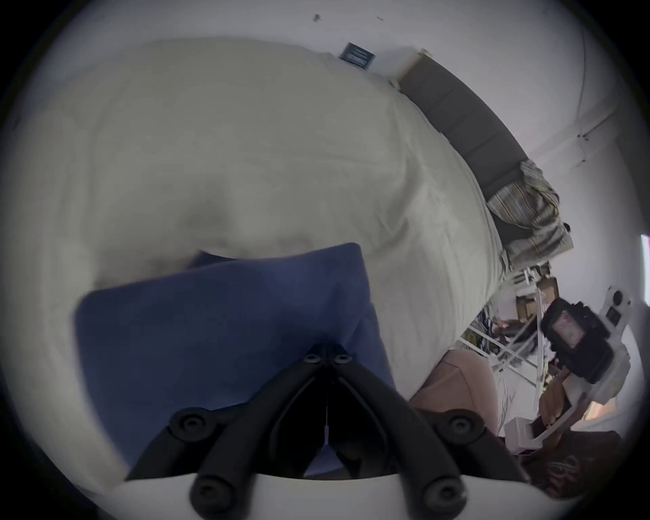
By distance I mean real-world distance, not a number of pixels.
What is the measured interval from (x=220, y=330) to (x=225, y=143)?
198mm

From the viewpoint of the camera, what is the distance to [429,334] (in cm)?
24.7

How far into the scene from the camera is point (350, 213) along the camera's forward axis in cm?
23.1

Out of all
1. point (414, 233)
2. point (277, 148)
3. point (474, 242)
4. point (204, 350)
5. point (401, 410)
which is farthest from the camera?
point (474, 242)

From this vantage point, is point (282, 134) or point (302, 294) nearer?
point (302, 294)

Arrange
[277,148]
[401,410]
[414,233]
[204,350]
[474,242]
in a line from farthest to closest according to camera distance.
[474,242] > [414,233] > [277,148] > [204,350] > [401,410]

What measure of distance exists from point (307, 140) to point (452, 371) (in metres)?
0.408

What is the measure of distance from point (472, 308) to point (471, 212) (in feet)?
1.003

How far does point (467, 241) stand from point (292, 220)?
1.449 ft

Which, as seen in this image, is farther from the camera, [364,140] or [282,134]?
[364,140]

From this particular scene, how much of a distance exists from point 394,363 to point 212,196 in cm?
27.0

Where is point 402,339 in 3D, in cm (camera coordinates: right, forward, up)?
(9.8, 22.0, -10.0)

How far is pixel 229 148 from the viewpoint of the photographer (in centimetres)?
17.6

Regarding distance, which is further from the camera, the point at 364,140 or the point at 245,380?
the point at 364,140

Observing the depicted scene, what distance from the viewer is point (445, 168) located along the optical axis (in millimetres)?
471

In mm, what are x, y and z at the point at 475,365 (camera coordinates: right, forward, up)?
(240, 215, -168)

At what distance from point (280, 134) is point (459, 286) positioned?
0.409 meters

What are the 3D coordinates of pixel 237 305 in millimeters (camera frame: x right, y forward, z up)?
(-60, 121, -30)

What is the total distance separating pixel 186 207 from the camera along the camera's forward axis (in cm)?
14.0

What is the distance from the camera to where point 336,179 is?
237mm

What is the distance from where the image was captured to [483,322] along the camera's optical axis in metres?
1.315

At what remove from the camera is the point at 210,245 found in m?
0.144

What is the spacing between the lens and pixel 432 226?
32.3 cm
